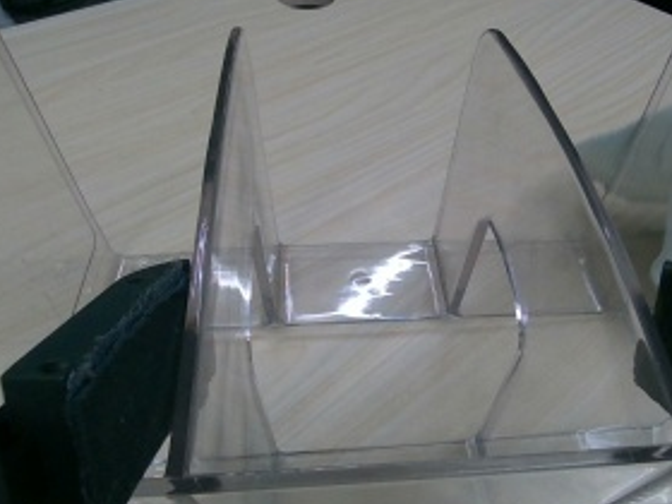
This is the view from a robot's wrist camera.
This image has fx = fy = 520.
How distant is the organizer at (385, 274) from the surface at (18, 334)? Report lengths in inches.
About 6.5 inches apart.
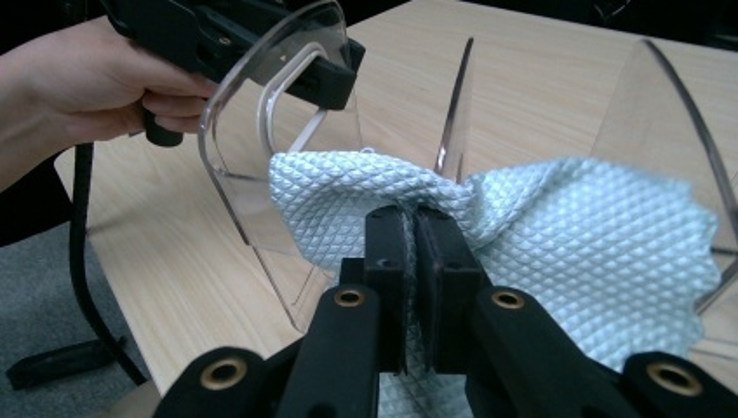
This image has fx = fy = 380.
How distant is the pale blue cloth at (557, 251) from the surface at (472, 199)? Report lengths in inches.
About 1.1 inches apart.
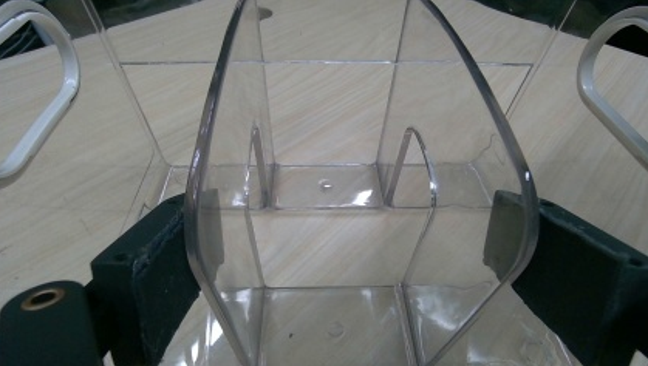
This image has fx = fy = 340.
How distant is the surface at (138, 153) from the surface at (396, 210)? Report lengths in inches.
About 8.0 inches apart.
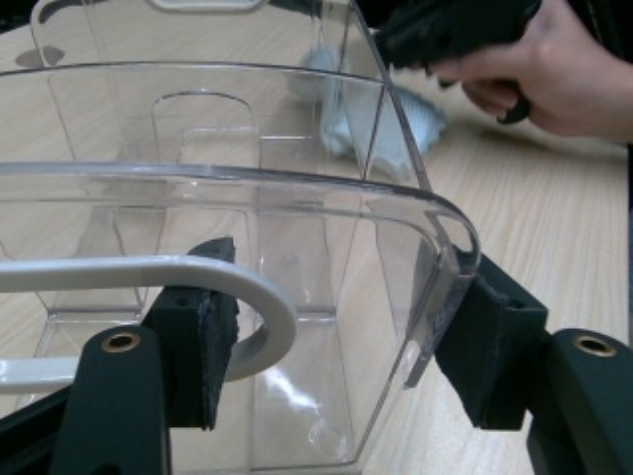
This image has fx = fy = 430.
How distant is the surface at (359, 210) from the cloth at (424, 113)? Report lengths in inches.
About 10.6 inches apart.
